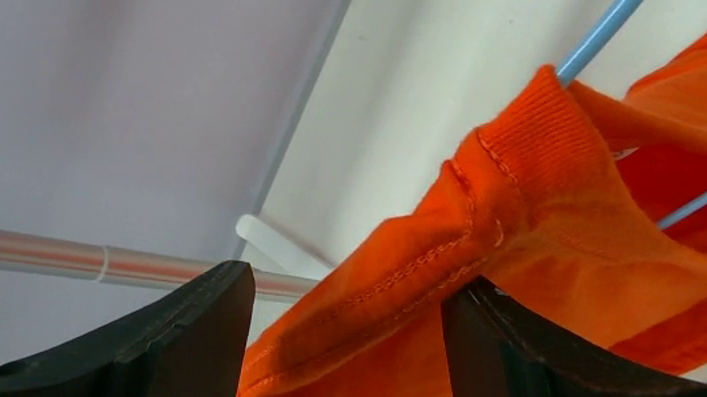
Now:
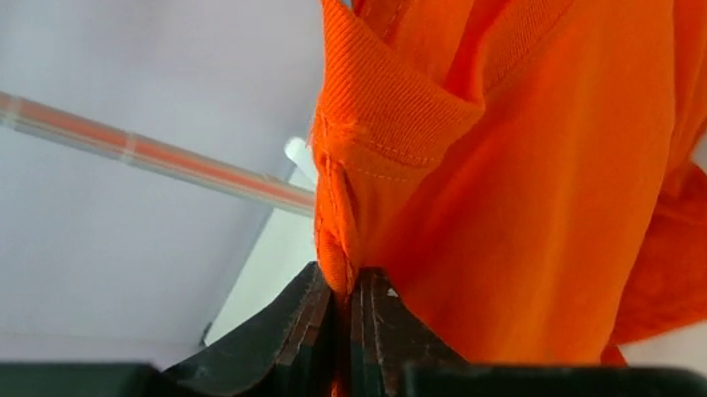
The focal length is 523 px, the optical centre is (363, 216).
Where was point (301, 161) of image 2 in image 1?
[252, 239]
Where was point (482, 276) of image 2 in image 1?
hidden
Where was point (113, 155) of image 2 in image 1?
[87, 274]
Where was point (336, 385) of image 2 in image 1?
moved
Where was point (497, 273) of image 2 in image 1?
hidden
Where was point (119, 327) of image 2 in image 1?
out of view
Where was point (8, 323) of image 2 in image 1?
out of view
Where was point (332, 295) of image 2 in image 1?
on the gripper
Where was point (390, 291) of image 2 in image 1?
on the gripper
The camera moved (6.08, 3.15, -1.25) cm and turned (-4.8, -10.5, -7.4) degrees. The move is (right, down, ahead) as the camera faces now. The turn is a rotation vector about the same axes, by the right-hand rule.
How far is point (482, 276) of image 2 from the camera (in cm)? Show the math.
Match in image 1: hidden, so can't triangulate
Depth ≈ 16.0 cm
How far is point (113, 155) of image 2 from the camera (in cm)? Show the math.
Match in image 1: (87, 274)
Lens distortion: small
Without the rotation = (87, 274) rotated by (4.8, 10.5, 7.4) degrees = (198, 200)
Shift in x = 198 − 113 = 85 px
Pixels from centre = 198 − 363 = -165 px
Depth = (focal length × move right − pixels from centre × move ahead) ÷ shift = (523 × 6.08 − (-165) × (-1.25)) ÷ 85 = (3179.84 − 206.25) ÷ 85 = 2973.59 ÷ 85 = 35.0 cm
